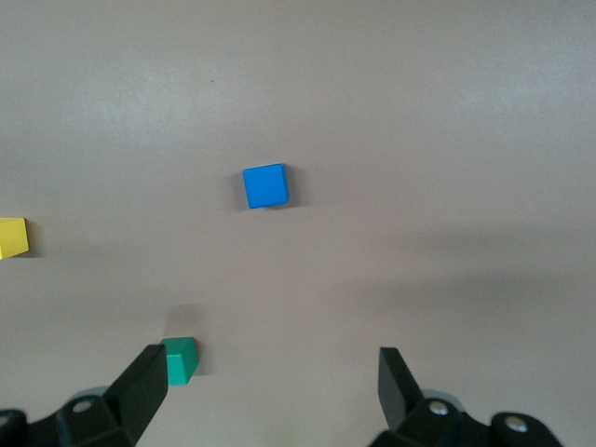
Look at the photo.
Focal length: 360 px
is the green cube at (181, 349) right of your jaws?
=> no
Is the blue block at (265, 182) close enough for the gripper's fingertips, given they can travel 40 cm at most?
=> yes
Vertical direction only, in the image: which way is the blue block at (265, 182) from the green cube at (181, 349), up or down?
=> up
